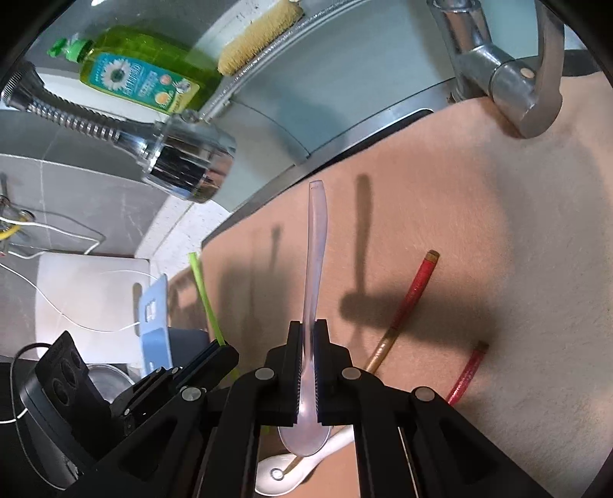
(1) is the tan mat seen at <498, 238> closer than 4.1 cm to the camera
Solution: no
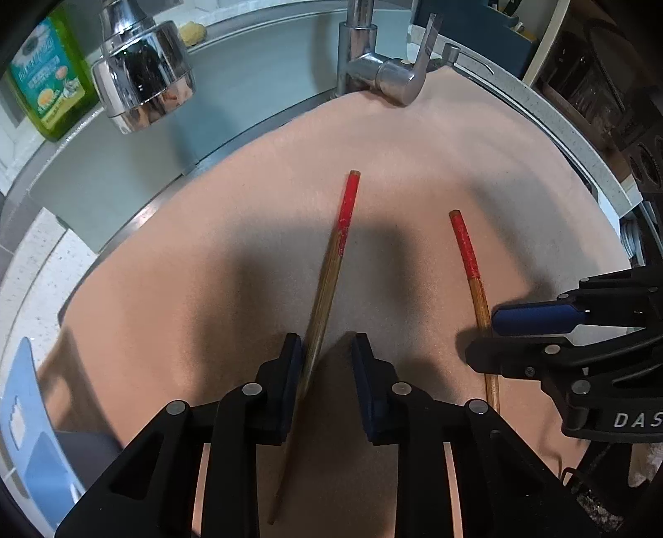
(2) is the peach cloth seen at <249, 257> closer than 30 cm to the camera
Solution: yes
